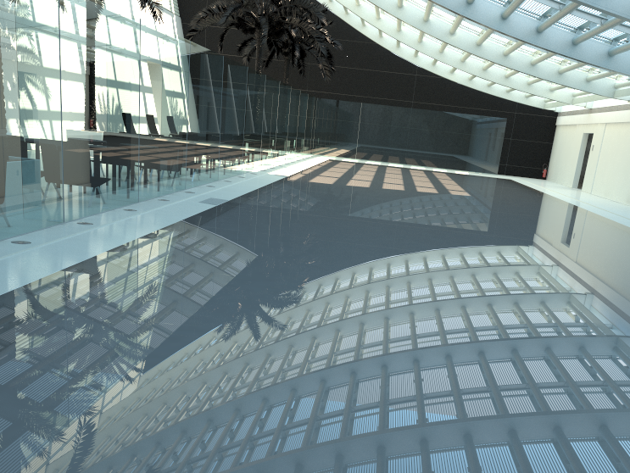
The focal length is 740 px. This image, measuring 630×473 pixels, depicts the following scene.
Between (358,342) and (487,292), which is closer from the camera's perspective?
(358,342)

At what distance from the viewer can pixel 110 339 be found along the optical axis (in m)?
5.04

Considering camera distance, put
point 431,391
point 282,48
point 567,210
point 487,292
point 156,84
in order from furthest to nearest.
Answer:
point 282,48
point 567,210
point 156,84
point 487,292
point 431,391

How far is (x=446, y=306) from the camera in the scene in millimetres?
7120

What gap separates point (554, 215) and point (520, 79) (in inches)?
587

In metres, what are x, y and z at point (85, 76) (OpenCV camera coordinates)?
(-2.86, -1.93, 9.95)

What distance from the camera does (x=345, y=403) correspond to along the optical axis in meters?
4.23

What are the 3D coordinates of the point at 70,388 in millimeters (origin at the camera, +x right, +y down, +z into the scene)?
(-1358, 833, 4053)

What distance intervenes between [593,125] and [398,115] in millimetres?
9859

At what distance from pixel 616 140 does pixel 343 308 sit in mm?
24147

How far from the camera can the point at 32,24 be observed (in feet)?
27.9

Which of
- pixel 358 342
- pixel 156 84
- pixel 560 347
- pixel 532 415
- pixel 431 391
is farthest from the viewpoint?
pixel 156 84

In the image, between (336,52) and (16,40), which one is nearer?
(16,40)

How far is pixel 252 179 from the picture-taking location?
19.7 m

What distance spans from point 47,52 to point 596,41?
15.4 meters

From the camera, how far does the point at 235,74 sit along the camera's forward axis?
18870mm

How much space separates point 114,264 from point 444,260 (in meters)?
4.40

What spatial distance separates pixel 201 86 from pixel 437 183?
508 inches

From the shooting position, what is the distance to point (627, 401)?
15.6 feet

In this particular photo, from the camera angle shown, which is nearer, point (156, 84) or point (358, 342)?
point (358, 342)

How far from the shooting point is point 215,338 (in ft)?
17.4

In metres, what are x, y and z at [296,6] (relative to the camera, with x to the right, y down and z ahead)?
(-0.63, -7.79, 28.15)

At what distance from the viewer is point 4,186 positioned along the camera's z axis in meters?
7.98
